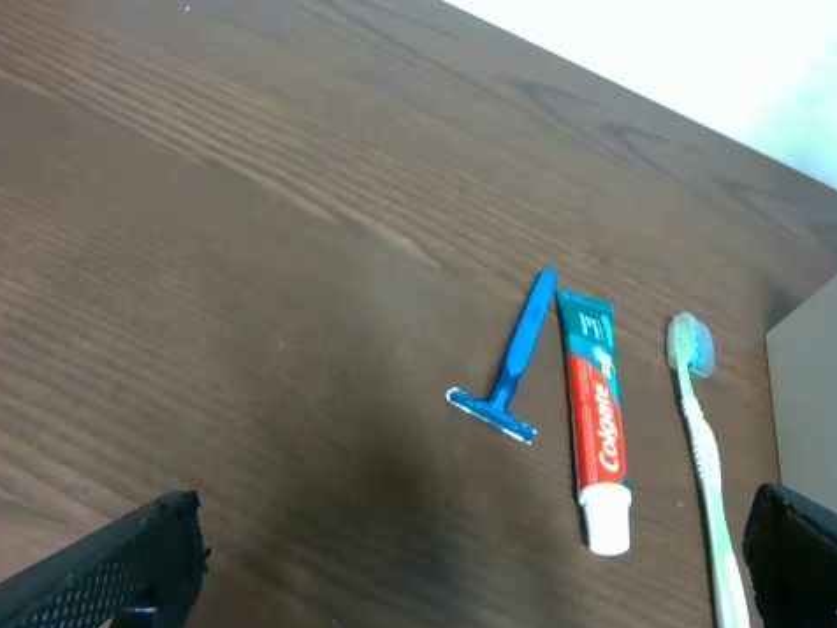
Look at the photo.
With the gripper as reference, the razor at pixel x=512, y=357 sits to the right.
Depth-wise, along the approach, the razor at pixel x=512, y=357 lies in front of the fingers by 18 centimetres.
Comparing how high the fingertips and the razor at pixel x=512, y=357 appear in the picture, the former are lower.
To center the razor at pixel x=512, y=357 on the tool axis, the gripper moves 3 centimetres to the right and 7 centimetres down.
